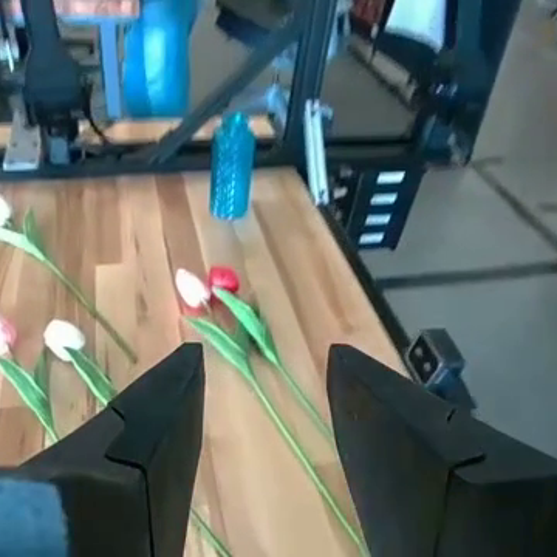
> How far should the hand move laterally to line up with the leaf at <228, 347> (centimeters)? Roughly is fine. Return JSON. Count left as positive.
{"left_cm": 1}
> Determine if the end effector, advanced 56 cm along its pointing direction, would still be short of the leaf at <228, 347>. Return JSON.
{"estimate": false}
